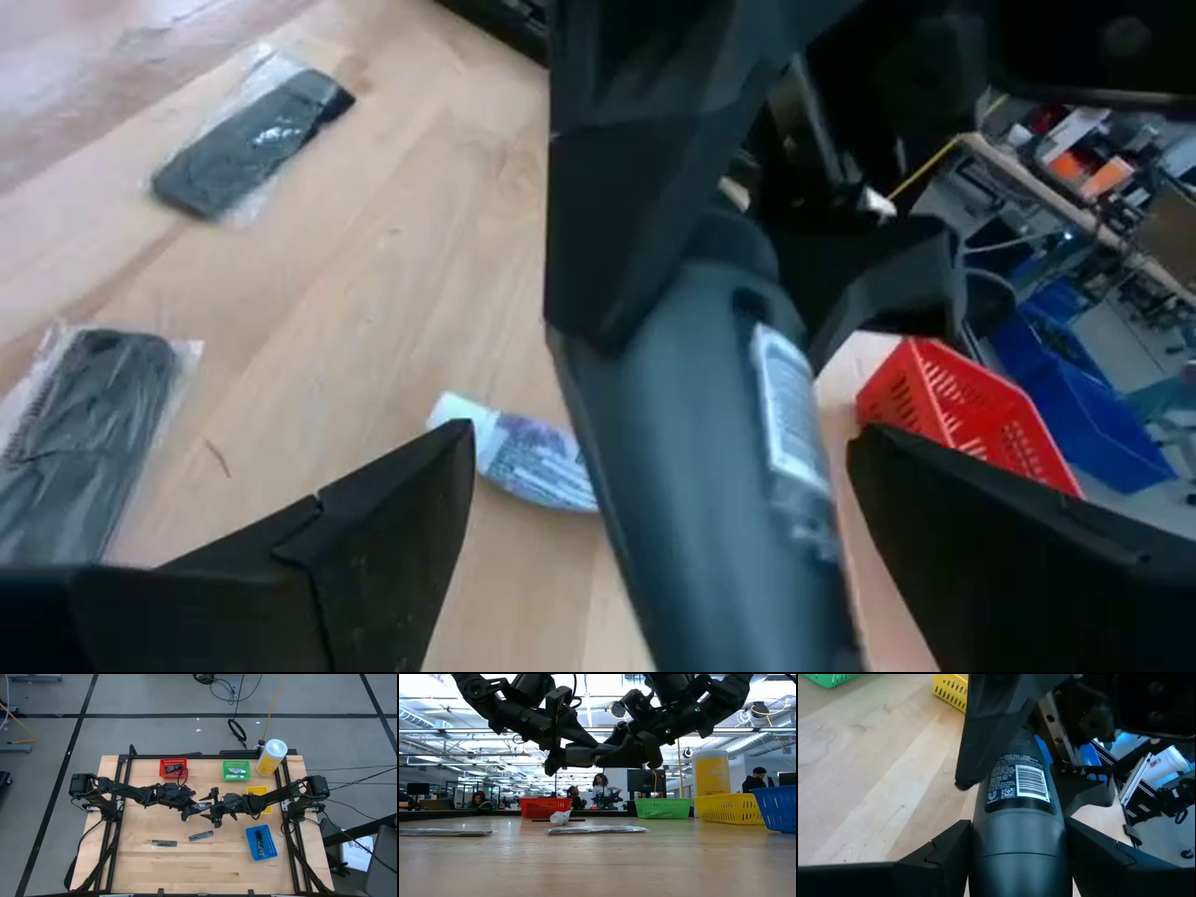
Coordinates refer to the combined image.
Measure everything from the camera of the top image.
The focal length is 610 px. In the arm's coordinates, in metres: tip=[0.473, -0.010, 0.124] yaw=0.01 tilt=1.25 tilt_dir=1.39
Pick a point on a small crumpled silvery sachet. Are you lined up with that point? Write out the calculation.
Small crumpled silvery sachet: pixel (524, 457)
Where the gripper would land if lowered straight down: (664, 446)
Gap right in the image ≈ 0.010 m, ignoring height (the point only appears left of the landing spot because of the viewpoint)
Gap up in the image ≈ 0.066 m
Image right, in the arm's axes = (cos(yaw), sin(yaw)) = (cos(0.01), sin(0.01)) = (1.000, 0.010)
Image up, in the arm's axes = (-sin(yaw), cos(yaw)) = (-0.010, 1.000)
Move = gap right × image right + gap up × image up = 0.010 × (1.000, 0.010) + 0.066 × (-0.010, 1.000) = (0.009, 0.066) m
Goal = tip + move = (0.473, -0.010) + (0.009, 0.066) = (0.482, 0.056) m
Distance to move = √(0.009² + 0.066²) = 0.067 m
Lined up (within 0.02 m)? 0.067 ≥ 0.02, so no
